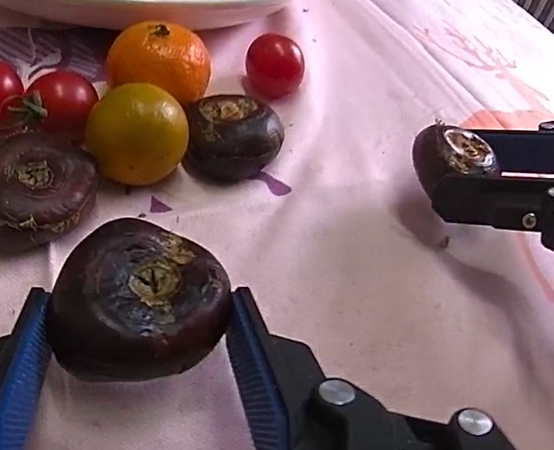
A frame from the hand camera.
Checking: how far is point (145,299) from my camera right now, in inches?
4.2 inches.
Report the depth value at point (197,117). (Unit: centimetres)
17.8 centimetres.
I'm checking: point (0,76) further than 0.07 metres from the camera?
Yes.
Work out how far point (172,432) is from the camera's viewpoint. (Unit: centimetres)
11.9 centimetres.
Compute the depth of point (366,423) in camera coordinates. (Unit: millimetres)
77 millimetres.
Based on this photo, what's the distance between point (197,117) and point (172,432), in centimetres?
11.4 centimetres.
